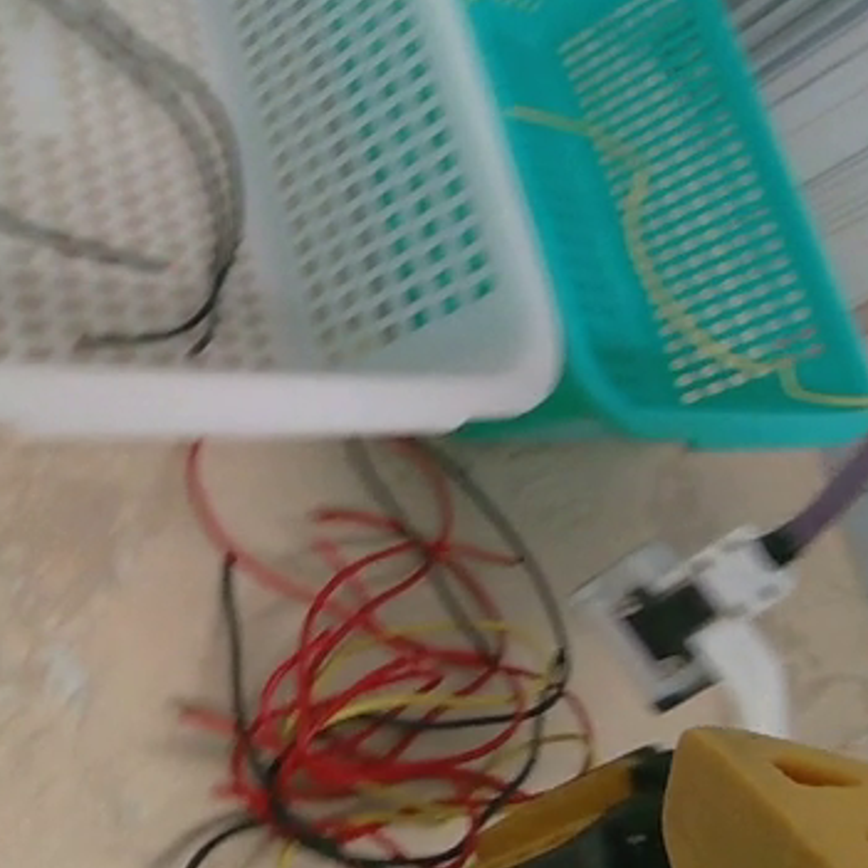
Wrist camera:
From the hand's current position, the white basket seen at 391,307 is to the right.
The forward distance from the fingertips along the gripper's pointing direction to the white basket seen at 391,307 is 29.1 centimetres.
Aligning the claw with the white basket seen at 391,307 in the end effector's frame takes 3.0 centimetres right and 5.2 centimetres down.
